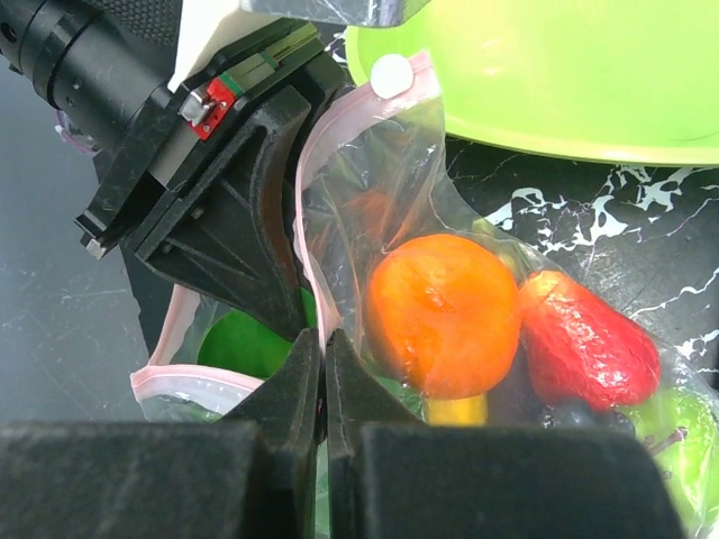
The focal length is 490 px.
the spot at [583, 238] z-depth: 0.34m
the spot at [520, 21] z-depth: 0.36m
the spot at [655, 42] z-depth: 0.33m
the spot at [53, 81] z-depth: 0.16m
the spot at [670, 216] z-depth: 0.32m
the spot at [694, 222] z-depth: 0.31m
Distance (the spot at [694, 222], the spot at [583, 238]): 0.06m
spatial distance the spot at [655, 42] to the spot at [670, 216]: 0.12m
